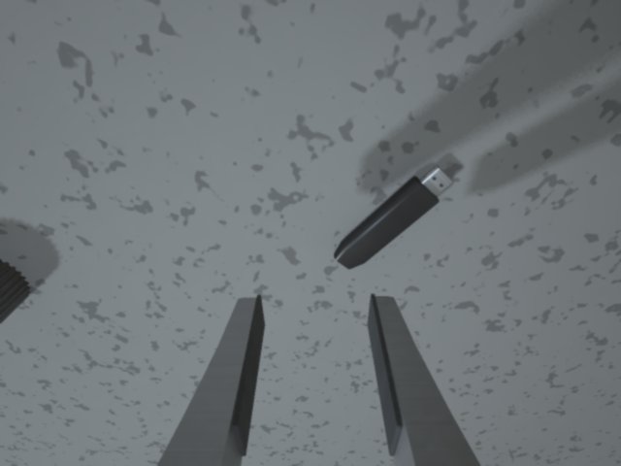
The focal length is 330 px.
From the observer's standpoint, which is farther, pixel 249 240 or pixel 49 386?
pixel 49 386

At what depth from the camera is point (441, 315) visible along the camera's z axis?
0.480 feet

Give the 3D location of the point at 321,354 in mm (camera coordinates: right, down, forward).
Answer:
(5, 59, 163)

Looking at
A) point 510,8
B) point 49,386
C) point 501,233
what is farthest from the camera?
point 49,386

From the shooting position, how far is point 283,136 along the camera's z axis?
0.10 meters

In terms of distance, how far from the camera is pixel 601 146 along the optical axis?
104mm

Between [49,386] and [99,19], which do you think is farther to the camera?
[49,386]

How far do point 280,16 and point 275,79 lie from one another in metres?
0.01

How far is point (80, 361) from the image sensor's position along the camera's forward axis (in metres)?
0.17

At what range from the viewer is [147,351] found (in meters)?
0.16

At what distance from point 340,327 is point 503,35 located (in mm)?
120

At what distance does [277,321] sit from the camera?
0.493 ft

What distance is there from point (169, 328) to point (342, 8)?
0.468ft

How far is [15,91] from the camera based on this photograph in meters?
0.10

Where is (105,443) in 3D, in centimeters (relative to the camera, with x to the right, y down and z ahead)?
(-13.2, 13.5, 21.5)

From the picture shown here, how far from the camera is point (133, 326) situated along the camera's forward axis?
0.15 m

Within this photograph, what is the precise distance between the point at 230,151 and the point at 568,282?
14.0 cm
